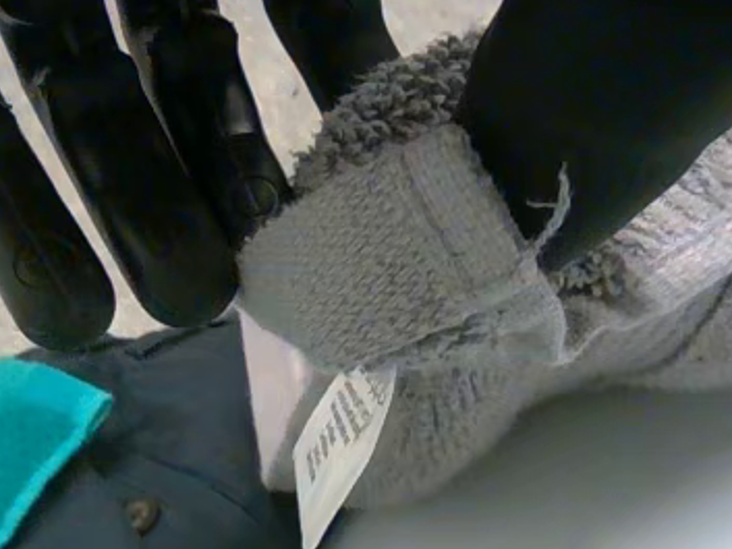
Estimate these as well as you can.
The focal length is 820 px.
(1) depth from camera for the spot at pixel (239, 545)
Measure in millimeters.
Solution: Around 254 mm
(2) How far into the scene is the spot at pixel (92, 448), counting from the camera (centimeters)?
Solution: Around 28.0 cm
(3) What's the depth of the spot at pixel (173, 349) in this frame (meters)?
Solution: Around 0.332 m
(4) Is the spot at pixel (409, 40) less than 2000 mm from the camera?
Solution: Yes
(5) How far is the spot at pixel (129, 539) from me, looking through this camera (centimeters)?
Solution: Around 24.2 cm
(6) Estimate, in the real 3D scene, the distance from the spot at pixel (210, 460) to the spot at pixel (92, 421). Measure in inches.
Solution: Around 1.7 in
